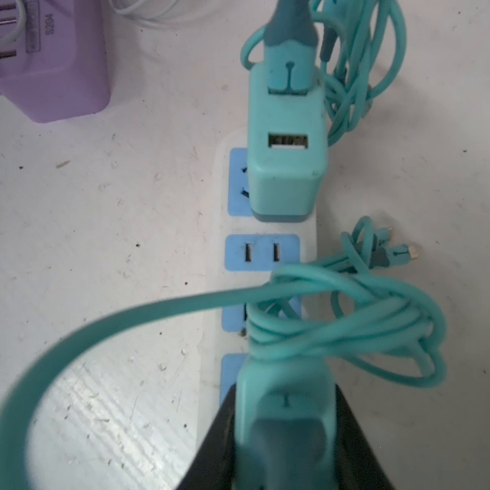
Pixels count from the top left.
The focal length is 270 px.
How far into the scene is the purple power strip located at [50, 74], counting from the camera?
Roughly 5.7 inches from the viewpoint.

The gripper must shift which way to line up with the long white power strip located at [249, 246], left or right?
The answer is left.

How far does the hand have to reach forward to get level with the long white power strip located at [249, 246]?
Roughly 1.4 inches.

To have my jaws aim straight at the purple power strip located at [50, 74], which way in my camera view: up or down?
Up, toward the purple power strip located at [50, 74].

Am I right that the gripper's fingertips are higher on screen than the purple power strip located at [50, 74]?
No.

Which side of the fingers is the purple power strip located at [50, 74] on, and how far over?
Maybe 4.9 inches to the left.

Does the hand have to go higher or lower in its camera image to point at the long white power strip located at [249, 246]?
Up, toward the long white power strip located at [249, 246].

